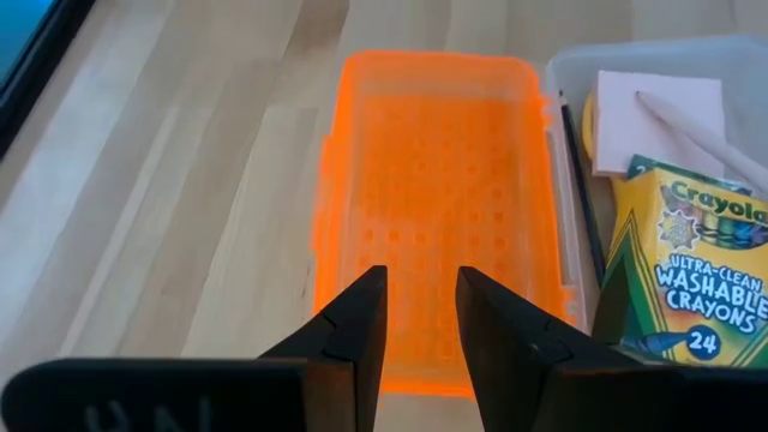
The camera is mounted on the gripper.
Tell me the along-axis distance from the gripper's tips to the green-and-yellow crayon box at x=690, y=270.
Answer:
7.7cm in the pointing direction.
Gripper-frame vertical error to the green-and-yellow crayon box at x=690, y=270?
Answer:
It's 3.4cm down.
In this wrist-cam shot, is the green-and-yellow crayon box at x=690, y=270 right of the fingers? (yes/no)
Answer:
Yes
